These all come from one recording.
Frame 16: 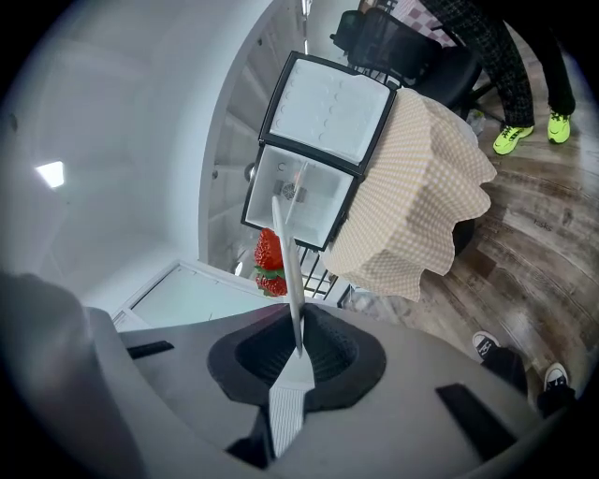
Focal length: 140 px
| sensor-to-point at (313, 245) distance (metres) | 0.736 |
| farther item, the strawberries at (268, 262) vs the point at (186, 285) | point at (186, 285) |
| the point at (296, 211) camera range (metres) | 0.876 |
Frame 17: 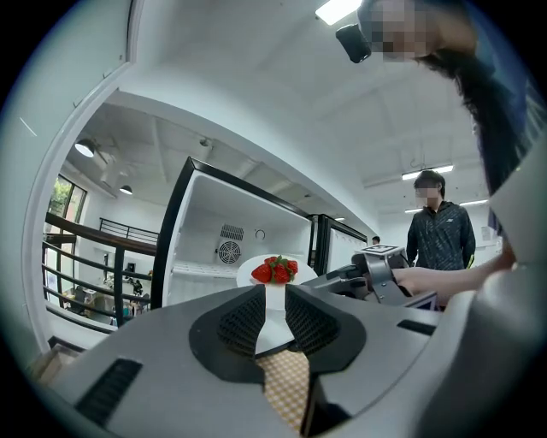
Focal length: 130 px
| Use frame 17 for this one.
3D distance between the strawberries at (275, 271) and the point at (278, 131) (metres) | 1.871 |
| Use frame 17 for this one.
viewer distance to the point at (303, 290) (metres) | 0.092 |
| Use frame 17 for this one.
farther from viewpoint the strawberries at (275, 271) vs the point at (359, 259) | strawberries at (275, 271) |
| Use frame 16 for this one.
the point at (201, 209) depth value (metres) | 1.568 |
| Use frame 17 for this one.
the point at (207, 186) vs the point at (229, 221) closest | point at (207, 186) |
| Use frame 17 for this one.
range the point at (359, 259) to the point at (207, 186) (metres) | 0.327 |
